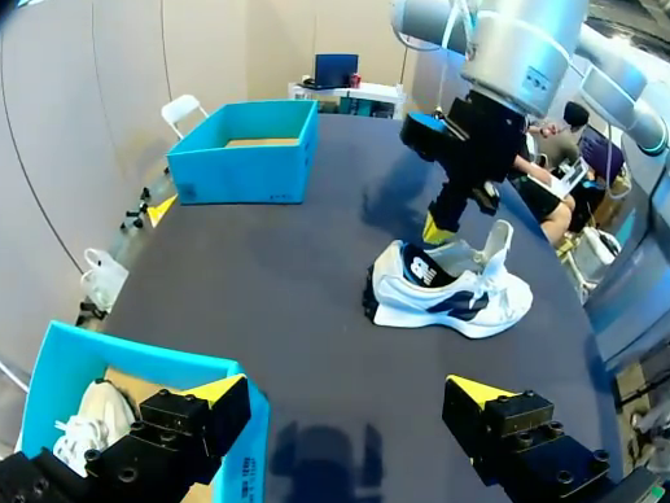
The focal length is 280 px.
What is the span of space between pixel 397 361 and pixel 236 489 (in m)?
0.268

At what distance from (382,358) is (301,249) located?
0.242m

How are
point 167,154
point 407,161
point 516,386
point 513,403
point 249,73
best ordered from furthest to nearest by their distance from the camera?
1. point 249,73
2. point 407,161
3. point 167,154
4. point 516,386
5. point 513,403

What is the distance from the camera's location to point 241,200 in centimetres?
58.2

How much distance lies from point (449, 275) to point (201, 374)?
1.154 feet

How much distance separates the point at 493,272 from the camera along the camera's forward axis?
12.71 inches

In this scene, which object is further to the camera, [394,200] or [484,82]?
[394,200]

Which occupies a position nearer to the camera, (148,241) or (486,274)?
(486,274)

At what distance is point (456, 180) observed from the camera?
25.7 cm

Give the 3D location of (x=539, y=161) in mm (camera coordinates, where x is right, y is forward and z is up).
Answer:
(1443, 1484, 689)

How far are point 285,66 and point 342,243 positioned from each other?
2.457 metres

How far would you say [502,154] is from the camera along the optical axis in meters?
0.217

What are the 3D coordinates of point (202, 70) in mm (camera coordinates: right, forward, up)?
(-1245, 1935, 1718)

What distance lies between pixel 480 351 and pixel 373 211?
1.169ft

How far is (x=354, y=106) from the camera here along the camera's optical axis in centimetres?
176.8

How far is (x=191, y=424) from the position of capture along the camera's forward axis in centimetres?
5.3

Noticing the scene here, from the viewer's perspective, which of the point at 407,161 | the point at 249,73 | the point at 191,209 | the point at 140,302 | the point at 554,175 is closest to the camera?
the point at 140,302

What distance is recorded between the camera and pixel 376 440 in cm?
27.5

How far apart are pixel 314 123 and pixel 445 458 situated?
773mm

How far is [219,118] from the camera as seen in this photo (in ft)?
2.362

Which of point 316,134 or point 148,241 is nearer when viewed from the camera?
point 148,241

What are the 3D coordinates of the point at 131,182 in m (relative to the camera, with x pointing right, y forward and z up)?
(-1.627, 1.701, 0.593)

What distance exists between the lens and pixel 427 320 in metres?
0.378
